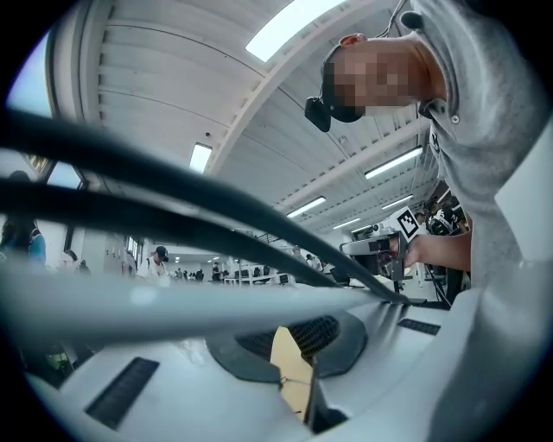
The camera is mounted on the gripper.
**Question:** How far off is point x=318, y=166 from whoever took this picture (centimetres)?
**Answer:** 232 cm

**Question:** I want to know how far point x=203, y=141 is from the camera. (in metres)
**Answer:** 1.45 m

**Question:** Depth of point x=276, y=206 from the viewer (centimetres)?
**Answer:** 357 cm

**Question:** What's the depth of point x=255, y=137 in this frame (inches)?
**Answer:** 63 in

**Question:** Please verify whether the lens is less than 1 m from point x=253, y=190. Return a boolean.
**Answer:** false

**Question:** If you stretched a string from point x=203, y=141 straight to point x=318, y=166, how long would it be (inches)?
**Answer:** 77 in

